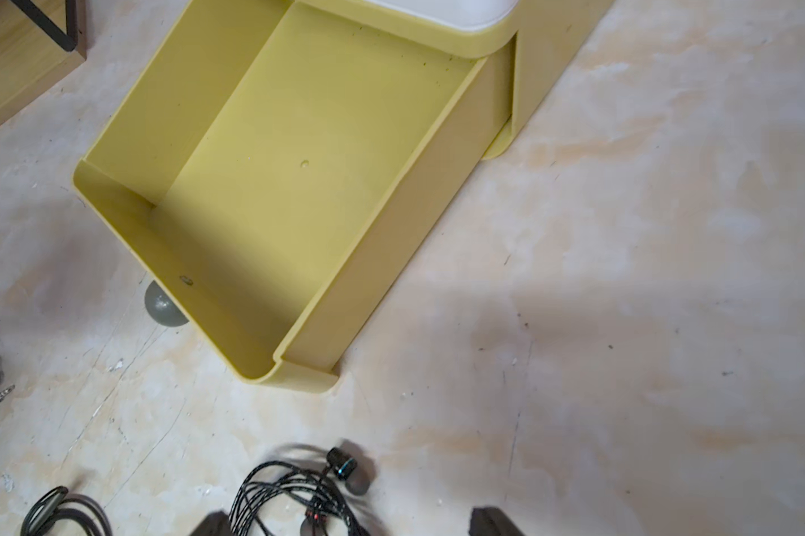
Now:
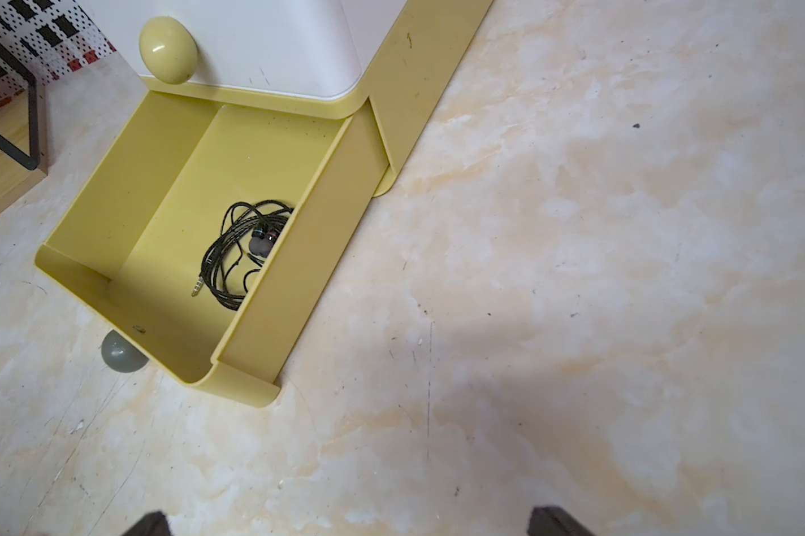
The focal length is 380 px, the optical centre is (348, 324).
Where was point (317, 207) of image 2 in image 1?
[420, 174]
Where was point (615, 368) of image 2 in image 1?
[771, 454]
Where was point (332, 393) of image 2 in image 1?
[398, 398]
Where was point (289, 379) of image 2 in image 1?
[349, 369]
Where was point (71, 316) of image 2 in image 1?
[111, 239]
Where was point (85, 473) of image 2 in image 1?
[123, 416]
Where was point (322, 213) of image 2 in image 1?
[423, 181]
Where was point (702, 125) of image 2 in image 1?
out of view
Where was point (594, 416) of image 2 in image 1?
[727, 506]
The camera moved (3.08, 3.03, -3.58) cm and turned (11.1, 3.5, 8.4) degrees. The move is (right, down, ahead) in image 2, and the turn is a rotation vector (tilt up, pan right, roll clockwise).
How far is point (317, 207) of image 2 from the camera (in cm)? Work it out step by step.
Match in image 1: (420, 174)
Lens distortion: small, but non-square pixels can throw off triangulation
Depth ≈ 20.7 cm
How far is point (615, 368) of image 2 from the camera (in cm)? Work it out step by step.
Match in image 1: (771, 454)
Lens distortion: small
Without the rotation = (771, 454) rotated by (-11.1, -3.5, -8.4) degrees = (768, 466)
Disparity in x = 768 - 615 = 153 px
Pixels from centre = 768 - 348 = 420 px
Depth = (focal length × move right - pixels from centre × move ahead) / disparity = (380 × 3.08 - 420 × (-3.58)) / 153 = (1170.4 - (-1503.6)) / 153 = 2674 / 153 = 17.5 cm
